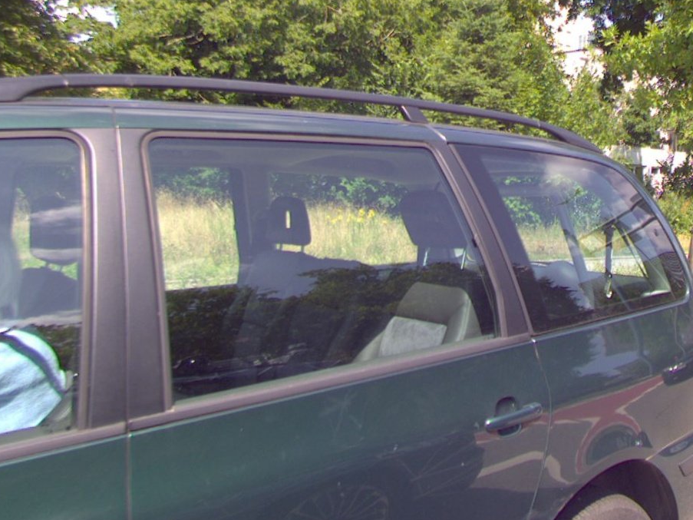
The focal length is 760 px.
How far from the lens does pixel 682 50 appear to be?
7.91 m

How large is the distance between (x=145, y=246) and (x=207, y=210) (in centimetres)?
28

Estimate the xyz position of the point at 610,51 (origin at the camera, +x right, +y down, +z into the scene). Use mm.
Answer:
(3096, -2347, 8497)

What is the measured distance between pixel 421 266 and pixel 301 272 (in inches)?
22.6

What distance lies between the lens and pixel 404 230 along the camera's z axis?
2.07 metres

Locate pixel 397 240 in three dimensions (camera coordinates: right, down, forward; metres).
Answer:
(0.14, -0.05, 2.09)

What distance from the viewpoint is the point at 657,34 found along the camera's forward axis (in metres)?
8.18

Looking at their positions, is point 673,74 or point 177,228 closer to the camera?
point 177,228

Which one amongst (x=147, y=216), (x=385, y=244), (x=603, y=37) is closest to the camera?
(x=147, y=216)

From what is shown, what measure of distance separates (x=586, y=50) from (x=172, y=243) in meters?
8.02

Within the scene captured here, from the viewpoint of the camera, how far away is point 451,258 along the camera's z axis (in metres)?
3.71

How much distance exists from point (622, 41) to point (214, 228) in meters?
7.59

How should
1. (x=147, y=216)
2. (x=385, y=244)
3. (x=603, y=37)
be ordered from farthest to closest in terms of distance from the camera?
(x=603, y=37) → (x=385, y=244) → (x=147, y=216)

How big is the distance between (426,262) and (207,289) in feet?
3.53

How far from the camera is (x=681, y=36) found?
798 centimetres

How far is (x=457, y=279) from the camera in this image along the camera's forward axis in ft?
12.4

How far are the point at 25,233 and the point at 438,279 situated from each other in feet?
7.66

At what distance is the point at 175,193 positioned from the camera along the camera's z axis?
5.02 feet

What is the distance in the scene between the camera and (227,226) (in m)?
1.67

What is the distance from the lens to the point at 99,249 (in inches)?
92.8

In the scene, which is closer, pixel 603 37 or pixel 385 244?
pixel 385 244

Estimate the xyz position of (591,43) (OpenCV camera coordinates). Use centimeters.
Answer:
(292, -248, 864)

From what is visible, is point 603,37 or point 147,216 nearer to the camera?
point 147,216
